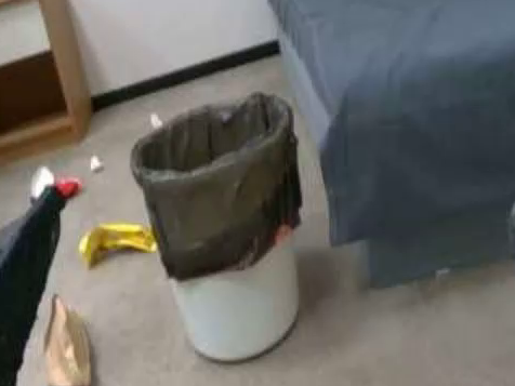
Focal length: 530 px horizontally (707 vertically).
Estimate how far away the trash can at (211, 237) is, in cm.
75.7
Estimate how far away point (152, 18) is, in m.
2.06
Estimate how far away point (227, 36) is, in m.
2.12
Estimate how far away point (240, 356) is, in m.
0.81
